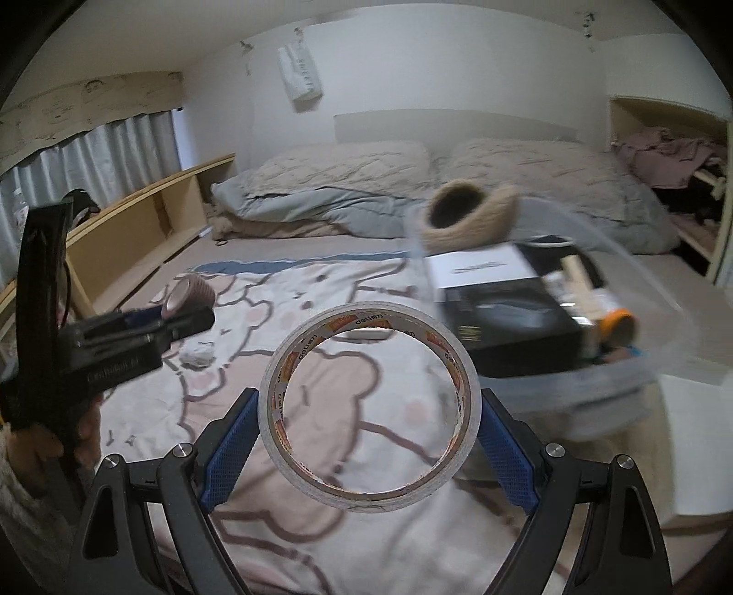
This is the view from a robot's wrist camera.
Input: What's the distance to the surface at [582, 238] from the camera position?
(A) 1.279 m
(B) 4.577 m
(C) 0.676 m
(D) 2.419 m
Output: (C)
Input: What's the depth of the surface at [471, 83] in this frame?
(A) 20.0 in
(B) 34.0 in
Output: (B)
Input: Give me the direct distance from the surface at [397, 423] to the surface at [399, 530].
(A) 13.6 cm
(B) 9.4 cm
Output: (A)
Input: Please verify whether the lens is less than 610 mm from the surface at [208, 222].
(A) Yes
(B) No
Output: (B)
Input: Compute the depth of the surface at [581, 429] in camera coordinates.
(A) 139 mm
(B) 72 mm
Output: (A)
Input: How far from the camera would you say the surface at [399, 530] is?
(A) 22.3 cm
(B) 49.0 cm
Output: (A)
